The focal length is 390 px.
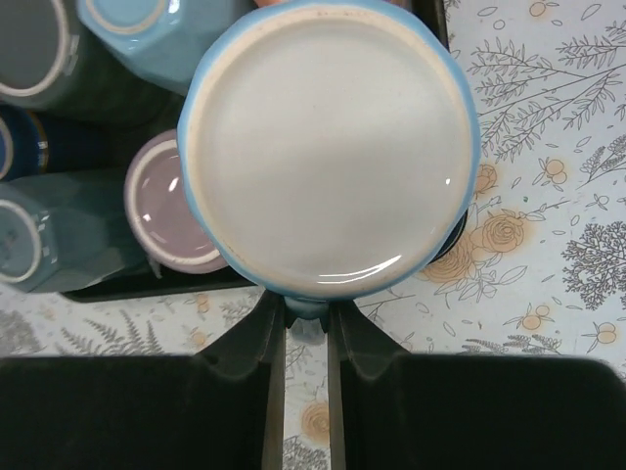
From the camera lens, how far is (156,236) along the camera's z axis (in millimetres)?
221

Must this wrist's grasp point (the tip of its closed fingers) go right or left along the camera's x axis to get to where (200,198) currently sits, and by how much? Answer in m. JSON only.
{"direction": "left", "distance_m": 0.027}

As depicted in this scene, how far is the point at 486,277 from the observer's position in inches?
10.58

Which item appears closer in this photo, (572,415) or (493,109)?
(572,415)

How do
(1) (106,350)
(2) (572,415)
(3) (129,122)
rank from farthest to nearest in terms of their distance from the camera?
(1) (106,350)
(3) (129,122)
(2) (572,415)

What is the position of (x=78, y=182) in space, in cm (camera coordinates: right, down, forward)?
(-14.4, -3.5, 23.4)

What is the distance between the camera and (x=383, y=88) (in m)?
0.090

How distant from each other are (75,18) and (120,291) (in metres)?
0.196

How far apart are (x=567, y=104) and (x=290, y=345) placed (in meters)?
0.257

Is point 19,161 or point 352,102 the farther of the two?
point 19,161

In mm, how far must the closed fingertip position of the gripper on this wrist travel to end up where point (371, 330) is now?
57

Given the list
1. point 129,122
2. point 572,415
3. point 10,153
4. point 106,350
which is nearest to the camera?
point 572,415

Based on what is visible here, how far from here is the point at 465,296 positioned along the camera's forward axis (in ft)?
0.900

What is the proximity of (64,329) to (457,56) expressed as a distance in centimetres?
40.4

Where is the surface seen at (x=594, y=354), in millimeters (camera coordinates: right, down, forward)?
(194, 80, 262)

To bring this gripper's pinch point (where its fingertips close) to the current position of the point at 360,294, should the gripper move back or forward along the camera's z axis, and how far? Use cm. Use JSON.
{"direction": "back", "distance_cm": 4.6}

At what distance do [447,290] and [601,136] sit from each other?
13.7 centimetres

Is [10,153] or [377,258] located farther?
[10,153]

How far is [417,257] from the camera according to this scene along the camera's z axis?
0.100 metres

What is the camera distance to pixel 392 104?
0.091 meters

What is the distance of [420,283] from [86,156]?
26.8cm

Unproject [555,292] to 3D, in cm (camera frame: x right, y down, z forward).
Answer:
(16.6, 3.6, 26.1)

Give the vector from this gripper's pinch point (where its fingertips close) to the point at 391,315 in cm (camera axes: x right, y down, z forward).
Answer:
(6.0, 3.8, 14.0)

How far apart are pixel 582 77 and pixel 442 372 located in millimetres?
278

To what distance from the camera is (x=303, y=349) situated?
31.0 centimetres

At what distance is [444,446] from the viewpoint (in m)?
0.029

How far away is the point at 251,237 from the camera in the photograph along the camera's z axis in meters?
0.098
